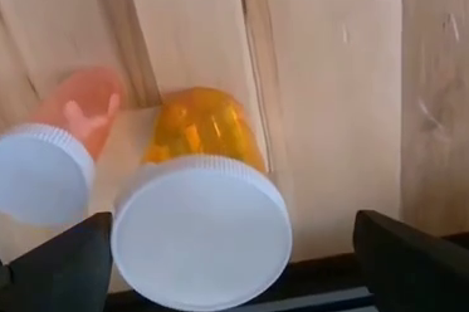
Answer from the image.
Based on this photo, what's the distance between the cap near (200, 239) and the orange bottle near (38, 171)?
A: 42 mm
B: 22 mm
A
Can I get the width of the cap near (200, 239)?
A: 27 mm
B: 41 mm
B
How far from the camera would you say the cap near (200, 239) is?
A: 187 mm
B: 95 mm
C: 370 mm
B
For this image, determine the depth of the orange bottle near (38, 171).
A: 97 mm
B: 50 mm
A
